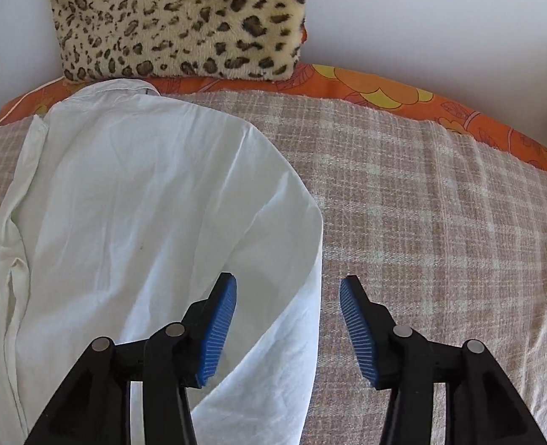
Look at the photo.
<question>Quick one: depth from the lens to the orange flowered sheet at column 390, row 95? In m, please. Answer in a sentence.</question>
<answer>The distance between the lens and the orange flowered sheet at column 390, row 95 is 0.255 meters.</answer>
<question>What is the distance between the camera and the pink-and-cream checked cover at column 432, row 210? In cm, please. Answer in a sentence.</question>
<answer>In camera coordinates, the pink-and-cream checked cover at column 432, row 210 has a depth of 19.8 centimeters.</answer>
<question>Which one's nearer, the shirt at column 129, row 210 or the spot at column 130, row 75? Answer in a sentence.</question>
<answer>The nearer to the camera, of the shirt at column 129, row 210 and the spot at column 130, row 75, is the shirt at column 129, row 210.</answer>
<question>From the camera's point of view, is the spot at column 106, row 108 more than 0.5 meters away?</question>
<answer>no</answer>
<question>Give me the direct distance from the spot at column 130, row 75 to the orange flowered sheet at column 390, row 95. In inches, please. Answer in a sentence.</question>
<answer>In the real scene, the spot at column 130, row 75 and the orange flowered sheet at column 390, row 95 are separated by 12.6 inches, point to point.</answer>
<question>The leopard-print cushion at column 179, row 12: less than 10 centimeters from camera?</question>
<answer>no</answer>
